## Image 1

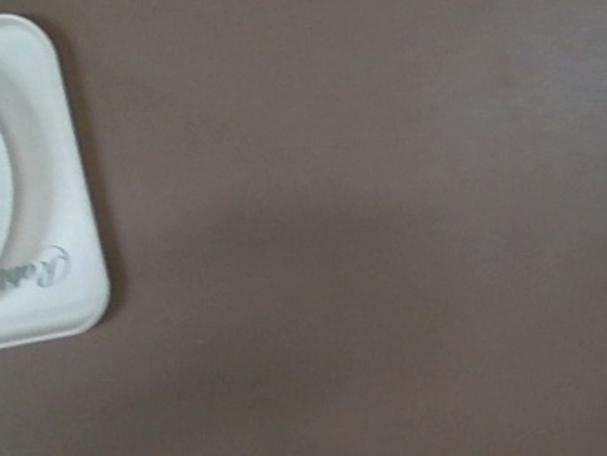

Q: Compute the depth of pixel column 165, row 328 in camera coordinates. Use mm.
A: Around 497 millimetres.
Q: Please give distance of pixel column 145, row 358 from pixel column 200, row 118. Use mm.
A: Around 170 millimetres.
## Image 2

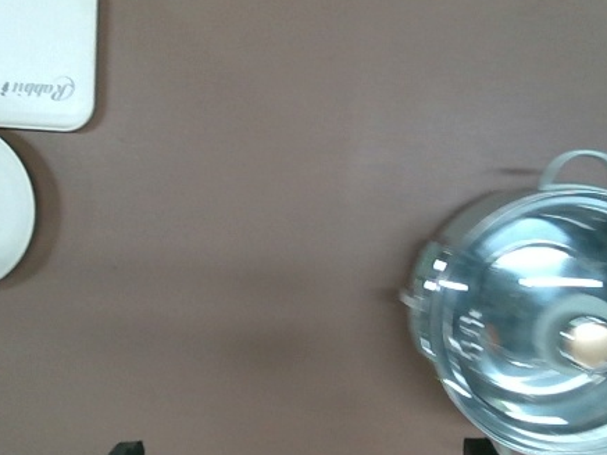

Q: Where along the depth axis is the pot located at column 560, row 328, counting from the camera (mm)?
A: Around 408 millimetres.
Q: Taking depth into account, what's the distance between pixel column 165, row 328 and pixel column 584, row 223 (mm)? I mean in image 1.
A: Around 291 millimetres.
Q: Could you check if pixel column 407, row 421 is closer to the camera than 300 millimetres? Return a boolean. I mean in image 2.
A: False
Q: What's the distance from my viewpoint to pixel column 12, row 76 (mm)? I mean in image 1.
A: Around 495 millimetres.
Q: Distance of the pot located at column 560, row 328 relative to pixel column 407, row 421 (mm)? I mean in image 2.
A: Around 254 millimetres.
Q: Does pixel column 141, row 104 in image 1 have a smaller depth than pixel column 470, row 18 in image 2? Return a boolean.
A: True
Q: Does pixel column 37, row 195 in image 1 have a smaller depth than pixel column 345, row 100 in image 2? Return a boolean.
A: True
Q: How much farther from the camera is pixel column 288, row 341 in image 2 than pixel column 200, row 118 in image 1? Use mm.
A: 134 millimetres.
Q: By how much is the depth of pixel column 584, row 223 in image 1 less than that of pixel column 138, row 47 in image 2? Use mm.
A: 180 millimetres.
